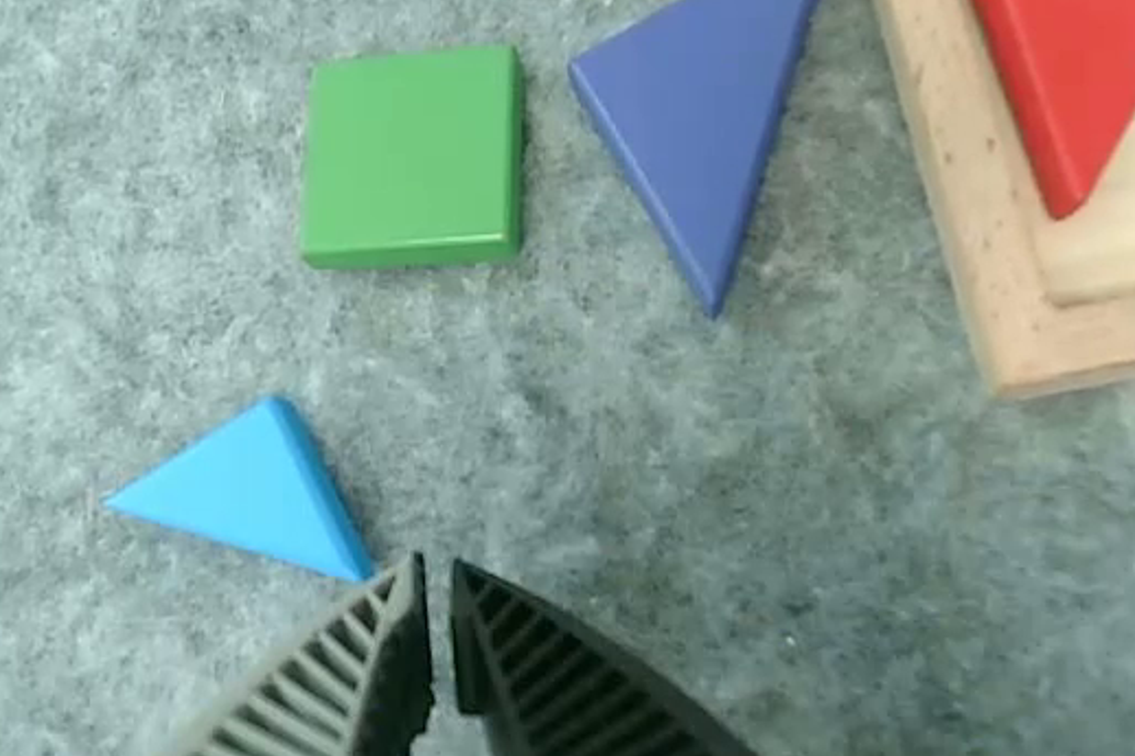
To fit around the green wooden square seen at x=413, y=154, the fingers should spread 1.5 inches.
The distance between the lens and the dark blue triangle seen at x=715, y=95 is 6.2 inches.
